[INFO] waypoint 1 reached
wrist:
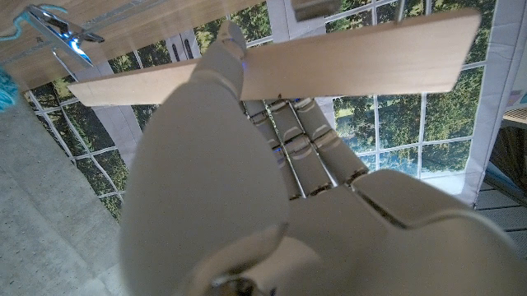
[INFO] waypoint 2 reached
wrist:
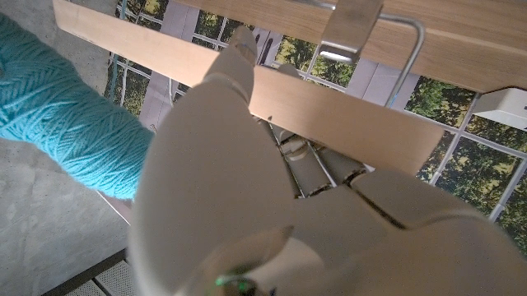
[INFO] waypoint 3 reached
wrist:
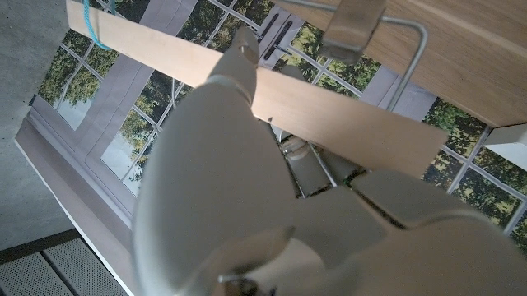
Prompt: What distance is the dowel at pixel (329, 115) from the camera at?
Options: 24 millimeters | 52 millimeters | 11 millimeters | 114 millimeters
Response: 114 millimeters

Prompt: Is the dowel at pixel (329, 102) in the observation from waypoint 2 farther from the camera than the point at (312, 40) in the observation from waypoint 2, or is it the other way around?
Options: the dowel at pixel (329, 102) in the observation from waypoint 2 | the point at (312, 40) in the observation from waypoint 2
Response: the point at (312, 40) in the observation from waypoint 2

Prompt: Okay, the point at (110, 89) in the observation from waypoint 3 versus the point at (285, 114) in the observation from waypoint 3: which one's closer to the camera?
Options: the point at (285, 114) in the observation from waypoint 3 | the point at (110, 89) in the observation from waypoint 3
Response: the point at (285, 114) in the observation from waypoint 3

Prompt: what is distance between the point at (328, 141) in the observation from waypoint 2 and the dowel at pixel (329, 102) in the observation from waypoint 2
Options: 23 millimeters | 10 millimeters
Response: 23 millimeters

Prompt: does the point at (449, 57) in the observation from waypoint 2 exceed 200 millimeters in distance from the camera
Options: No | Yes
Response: Yes

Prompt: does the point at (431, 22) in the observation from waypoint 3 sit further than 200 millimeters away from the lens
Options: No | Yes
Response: Yes

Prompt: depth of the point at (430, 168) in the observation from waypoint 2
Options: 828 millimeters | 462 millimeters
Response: 462 millimeters

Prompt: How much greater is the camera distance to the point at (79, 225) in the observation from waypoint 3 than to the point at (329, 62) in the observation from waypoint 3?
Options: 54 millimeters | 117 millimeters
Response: 117 millimeters

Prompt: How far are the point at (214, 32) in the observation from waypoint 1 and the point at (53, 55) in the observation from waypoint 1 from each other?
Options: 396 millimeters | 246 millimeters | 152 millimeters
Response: 396 millimeters

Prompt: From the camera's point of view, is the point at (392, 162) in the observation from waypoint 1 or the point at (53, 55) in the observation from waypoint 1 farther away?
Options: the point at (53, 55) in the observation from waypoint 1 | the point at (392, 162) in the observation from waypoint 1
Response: the point at (392, 162) in the observation from waypoint 1

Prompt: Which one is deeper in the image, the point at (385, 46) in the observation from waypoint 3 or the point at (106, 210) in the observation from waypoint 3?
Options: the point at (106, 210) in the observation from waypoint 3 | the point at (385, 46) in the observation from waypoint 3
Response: the point at (106, 210) in the observation from waypoint 3

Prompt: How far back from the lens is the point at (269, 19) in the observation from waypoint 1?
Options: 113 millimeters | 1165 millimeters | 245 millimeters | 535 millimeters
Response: 535 millimeters

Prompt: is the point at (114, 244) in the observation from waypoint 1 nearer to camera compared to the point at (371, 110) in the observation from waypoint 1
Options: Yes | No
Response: No

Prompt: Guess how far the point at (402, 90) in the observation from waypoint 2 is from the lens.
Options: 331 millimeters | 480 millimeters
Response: 480 millimeters

